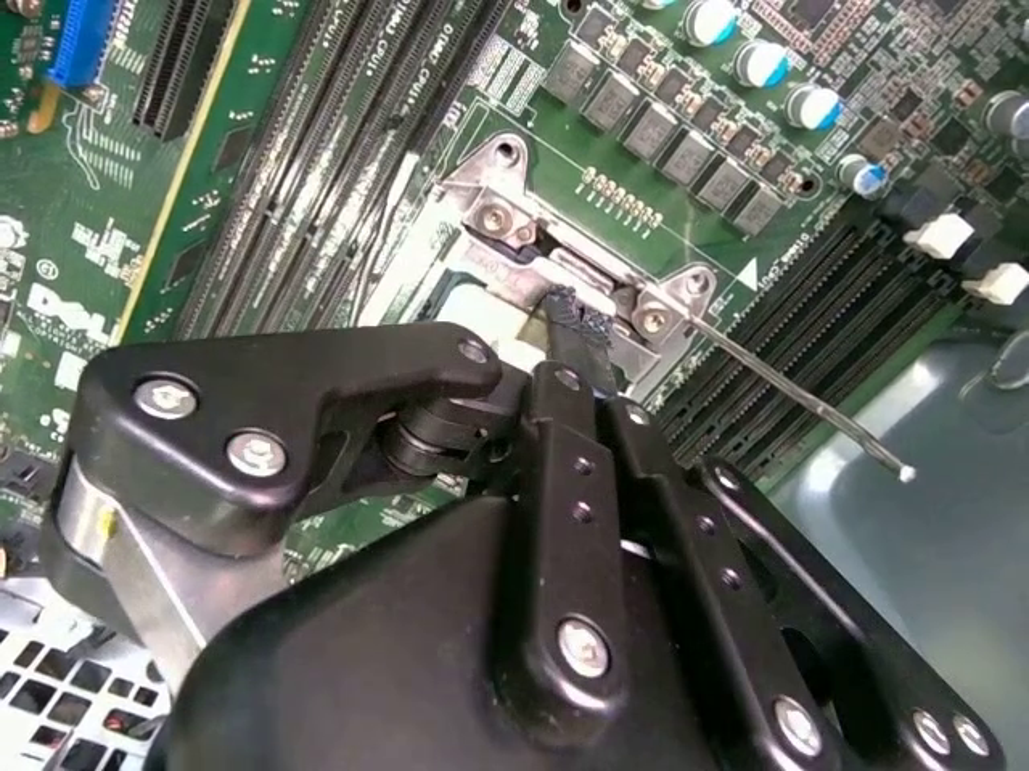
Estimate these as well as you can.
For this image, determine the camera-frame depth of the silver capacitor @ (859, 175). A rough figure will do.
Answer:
14 centimeters, roughly.
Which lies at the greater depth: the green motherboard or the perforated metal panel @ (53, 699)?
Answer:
I think the perforated metal panel.
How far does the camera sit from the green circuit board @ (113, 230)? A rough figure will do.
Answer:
Close to 15 centimeters.
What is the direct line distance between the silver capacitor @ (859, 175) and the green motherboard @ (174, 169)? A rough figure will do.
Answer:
Straight line: 15 centimeters.
